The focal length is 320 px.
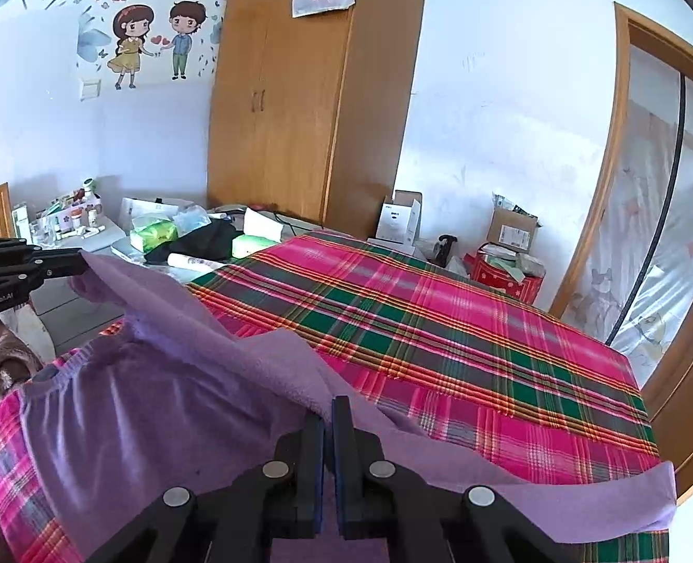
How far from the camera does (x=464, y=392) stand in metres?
0.333

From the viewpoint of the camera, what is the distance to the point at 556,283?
123.7 cm

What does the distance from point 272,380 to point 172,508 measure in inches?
3.28

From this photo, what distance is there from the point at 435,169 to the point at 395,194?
0.257 m

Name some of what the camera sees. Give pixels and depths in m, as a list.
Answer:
- wooden wardrobe (300, 96): 1.084 m

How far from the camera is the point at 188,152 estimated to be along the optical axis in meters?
1.431

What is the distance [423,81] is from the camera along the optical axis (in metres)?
1.323

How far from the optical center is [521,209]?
49.20 inches

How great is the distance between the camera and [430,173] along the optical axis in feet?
4.864

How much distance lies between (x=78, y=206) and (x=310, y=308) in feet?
3.818

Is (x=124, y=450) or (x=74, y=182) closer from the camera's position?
(x=124, y=450)

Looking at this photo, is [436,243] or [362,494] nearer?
[362,494]

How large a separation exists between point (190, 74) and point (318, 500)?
1.780 metres

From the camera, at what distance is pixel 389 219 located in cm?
152.9

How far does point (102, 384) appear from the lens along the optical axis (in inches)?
9.15

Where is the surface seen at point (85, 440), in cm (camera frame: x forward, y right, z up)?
(17.6, -22.1, -12.7)

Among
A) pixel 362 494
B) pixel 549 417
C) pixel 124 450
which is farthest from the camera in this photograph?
pixel 549 417

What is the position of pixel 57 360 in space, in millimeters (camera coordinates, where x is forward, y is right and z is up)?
(254, -342, -80)
